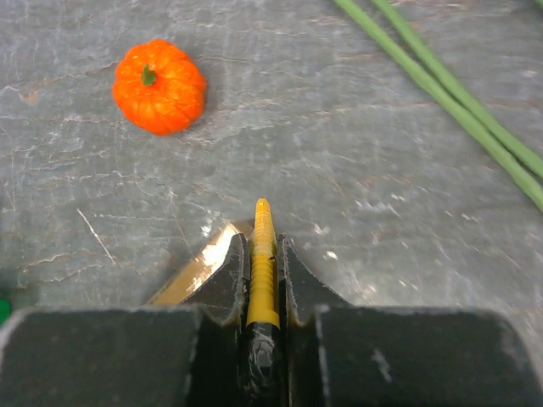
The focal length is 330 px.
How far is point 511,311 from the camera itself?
0.270 m

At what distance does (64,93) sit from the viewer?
0.342m

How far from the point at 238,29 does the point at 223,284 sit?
295mm

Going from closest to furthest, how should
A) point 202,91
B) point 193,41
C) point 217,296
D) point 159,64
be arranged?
point 217,296 → point 159,64 → point 202,91 → point 193,41

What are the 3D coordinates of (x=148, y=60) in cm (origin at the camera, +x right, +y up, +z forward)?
(-10.1, 11.9, 27.2)

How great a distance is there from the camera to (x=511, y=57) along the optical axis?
0.279 m

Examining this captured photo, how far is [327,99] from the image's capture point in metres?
0.301

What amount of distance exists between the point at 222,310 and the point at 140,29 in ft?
1.145

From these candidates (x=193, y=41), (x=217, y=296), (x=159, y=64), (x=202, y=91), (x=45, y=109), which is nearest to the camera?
(x=217, y=296)

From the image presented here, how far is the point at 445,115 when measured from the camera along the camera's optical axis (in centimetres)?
28.5

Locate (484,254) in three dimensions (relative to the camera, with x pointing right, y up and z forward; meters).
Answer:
(0.179, -0.043, 0.275)

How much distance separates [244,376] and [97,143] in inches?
12.65

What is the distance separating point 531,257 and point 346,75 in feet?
0.718

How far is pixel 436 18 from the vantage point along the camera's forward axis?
29.0 centimetres

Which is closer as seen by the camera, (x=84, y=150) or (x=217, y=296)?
(x=217, y=296)

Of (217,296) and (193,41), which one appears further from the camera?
(193,41)

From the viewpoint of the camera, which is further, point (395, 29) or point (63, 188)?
point (63, 188)

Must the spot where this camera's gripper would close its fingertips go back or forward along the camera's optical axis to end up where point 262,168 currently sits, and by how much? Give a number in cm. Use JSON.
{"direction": "forward", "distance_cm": 15.7}

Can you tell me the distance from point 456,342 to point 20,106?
1.449 ft

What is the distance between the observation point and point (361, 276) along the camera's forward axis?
289 mm

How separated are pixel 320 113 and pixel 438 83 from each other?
10.2 centimetres

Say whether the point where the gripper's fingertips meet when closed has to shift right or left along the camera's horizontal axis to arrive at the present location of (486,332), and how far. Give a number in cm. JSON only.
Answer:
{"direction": "right", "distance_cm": 2.4}

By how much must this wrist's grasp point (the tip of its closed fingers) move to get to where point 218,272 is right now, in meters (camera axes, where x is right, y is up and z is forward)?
(-0.014, -0.003, -0.047)

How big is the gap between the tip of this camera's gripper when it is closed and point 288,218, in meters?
0.153

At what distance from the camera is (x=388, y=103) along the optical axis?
0.292 meters

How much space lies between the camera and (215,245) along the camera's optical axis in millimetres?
307

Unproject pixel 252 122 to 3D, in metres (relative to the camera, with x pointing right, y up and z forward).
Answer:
(-0.016, 0.076, 0.310)
